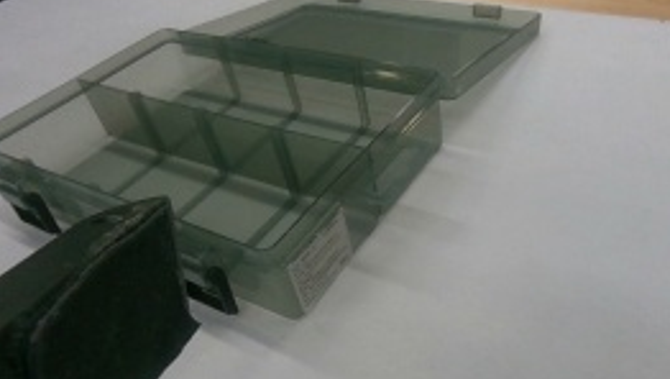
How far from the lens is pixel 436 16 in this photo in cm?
40.3

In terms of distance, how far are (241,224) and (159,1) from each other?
1.221 feet

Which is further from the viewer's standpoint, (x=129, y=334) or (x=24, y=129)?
(x=24, y=129)

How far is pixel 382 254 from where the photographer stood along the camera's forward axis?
0.779ft

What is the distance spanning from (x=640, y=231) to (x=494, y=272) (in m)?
0.064

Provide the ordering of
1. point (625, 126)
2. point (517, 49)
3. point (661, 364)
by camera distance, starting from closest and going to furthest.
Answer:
point (661, 364) < point (625, 126) < point (517, 49)

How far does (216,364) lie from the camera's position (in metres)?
0.211

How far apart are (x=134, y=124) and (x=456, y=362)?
0.753ft

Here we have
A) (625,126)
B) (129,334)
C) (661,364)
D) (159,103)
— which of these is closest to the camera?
(129,334)

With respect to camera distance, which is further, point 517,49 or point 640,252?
point 517,49

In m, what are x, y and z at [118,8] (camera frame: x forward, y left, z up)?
(0.571, 0.201, 0.169)

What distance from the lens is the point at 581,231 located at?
22.1 centimetres

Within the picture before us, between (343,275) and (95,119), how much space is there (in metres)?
0.196

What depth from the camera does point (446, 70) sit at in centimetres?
34.2

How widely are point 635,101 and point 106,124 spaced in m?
0.301

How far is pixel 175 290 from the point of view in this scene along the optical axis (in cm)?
8.6

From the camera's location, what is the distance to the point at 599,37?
342 mm

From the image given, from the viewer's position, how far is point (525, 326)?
0.193m

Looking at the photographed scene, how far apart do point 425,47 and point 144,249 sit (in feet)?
1.059

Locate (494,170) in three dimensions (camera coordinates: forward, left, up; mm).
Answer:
(264, -78, 9)

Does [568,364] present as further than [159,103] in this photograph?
No

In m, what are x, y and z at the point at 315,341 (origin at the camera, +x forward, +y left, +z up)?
(0.210, 0.007, -0.057)

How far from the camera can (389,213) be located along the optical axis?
0.842ft
